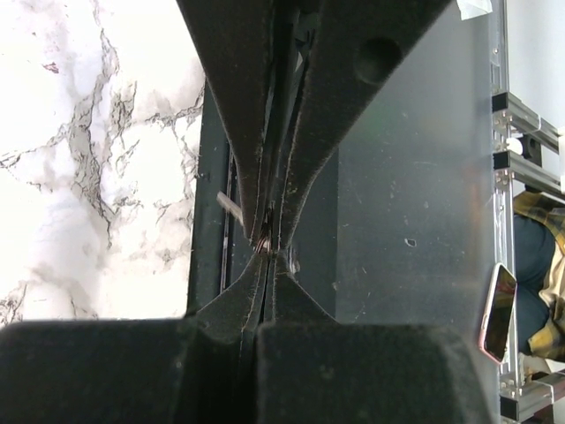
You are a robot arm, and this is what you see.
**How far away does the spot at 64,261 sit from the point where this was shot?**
About 22.7 cm.

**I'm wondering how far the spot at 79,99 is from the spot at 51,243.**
About 10.1 cm.

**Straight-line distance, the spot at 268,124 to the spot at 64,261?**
About 20.9 cm.

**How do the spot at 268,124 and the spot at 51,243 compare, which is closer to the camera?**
The spot at 268,124.

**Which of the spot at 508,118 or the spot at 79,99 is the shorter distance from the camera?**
The spot at 79,99.

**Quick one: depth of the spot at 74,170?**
About 23.4 cm.

